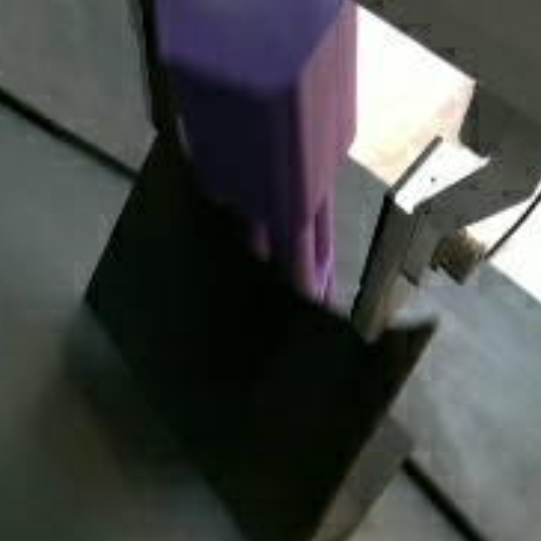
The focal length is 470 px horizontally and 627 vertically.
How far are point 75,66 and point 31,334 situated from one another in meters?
0.308

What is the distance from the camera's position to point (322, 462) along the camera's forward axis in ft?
0.460

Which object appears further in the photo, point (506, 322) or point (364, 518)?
point (506, 322)

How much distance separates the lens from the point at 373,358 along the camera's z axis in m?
0.139

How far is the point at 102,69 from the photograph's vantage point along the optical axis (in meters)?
0.428

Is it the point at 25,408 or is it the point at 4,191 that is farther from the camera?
the point at 4,191

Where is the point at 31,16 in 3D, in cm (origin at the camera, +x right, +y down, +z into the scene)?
(-19.3, -15.4, 36.2)

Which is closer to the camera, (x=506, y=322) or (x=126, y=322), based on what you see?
(x=126, y=322)

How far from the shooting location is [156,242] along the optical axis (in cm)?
18.1

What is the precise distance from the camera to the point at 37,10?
0.367 metres

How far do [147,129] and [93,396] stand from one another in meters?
0.369

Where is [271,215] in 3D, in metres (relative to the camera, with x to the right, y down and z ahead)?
(0.000, -0.012, 0.138)

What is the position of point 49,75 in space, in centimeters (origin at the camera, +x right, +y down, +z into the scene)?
(-18.3, -12.1, 37.2)

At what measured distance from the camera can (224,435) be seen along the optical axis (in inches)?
6.12

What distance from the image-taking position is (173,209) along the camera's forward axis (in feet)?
0.589

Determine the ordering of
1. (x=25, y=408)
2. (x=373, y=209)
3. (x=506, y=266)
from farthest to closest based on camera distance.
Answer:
(x=506, y=266)
(x=373, y=209)
(x=25, y=408)

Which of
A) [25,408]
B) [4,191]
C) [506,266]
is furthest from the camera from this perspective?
[506,266]

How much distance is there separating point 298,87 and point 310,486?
8.6 cm

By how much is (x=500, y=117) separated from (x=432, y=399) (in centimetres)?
27.6

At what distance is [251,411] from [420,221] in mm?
70

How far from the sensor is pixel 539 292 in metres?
0.526

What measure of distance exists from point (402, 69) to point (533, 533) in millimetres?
439

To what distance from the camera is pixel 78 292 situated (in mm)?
192
